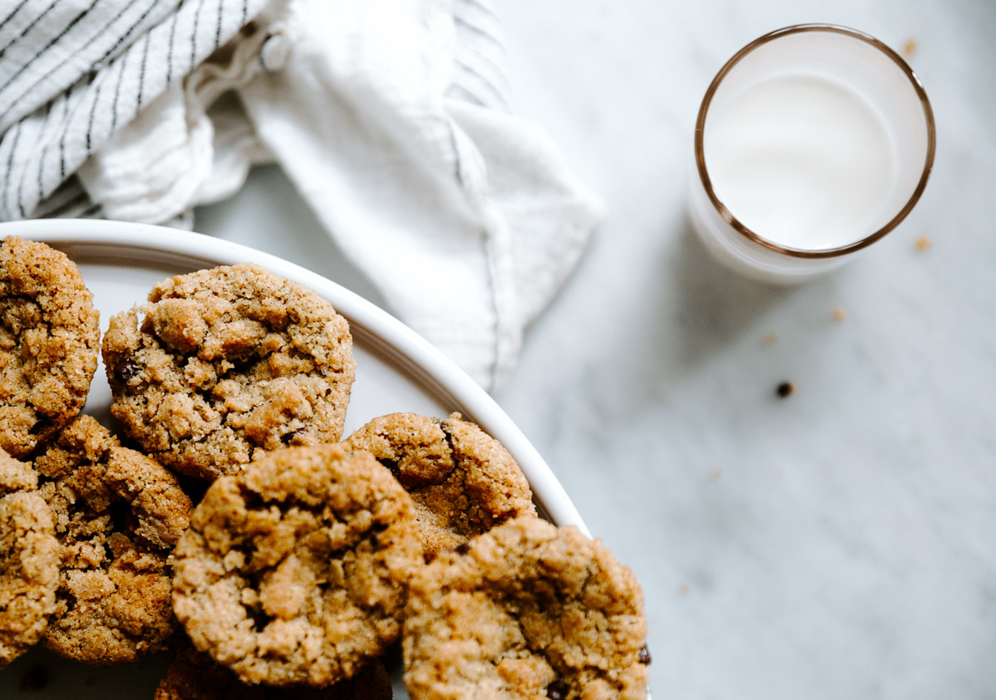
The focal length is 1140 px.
teleop here, will the milk located at (801, 161) fit between the pads at 4.2 cm open? (Y/N)
N.
Work out how far the glass of milk located at (807, 151) is from the camera's viewpoint. (in centimeters) Reply in plain English.
The glass of milk located at (807, 151) lies at roughly 39 cm from the camera.
How wide does the hand have to open to take the glass rim located at (799, 250) (centimeters)? Reply in plain English.
The real-world width of the glass rim located at (799, 250) is close to 7 cm.
Check whether the glass of milk located at (807, 151) measures more than 4.3 cm from side to side. (Y/N)
Y.
